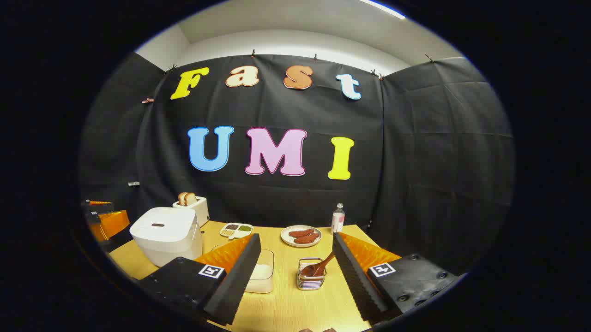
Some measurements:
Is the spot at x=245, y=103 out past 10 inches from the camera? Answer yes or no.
Yes.
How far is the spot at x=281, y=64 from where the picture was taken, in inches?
32.5
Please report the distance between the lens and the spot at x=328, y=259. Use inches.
13.1
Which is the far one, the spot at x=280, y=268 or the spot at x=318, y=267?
spot at x=280, y=268
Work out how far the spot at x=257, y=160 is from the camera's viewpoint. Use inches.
33.1
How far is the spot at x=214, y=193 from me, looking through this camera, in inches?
31.8
